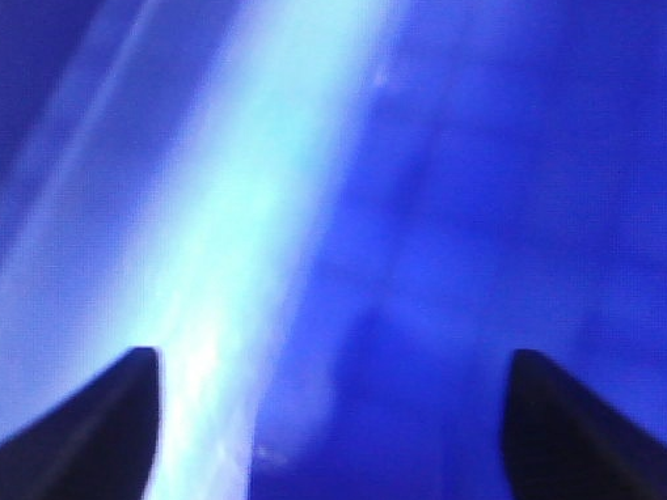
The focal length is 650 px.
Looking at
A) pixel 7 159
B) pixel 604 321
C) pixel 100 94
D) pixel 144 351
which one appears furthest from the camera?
pixel 100 94

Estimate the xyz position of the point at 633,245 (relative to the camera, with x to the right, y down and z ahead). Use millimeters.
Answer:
(92, -1, 201)

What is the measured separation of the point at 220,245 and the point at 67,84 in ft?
0.312

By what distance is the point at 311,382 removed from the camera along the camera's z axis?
0.672 feet

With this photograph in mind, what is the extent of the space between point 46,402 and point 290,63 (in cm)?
15.0

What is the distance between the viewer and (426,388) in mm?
197

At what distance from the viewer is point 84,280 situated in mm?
234

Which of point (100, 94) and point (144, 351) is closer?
point (144, 351)

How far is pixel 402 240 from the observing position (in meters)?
0.216

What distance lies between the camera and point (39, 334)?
0.229 metres

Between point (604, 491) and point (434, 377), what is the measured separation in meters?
0.117

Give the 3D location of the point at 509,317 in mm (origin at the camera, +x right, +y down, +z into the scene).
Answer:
(54, 21, 200)

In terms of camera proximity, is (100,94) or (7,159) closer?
(7,159)

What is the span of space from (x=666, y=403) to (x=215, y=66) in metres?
0.196

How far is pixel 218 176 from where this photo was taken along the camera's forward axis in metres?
0.239

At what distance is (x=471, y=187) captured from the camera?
0.714 ft

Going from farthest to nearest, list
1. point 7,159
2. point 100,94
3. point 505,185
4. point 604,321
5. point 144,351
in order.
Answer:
point 100,94 > point 7,159 > point 505,185 > point 604,321 > point 144,351

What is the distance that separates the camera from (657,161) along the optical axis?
208 millimetres

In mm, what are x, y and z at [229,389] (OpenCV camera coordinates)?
(-33, 45, 209)

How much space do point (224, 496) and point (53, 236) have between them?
116 mm

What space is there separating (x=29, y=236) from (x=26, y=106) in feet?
0.159

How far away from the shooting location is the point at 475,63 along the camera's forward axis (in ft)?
0.768
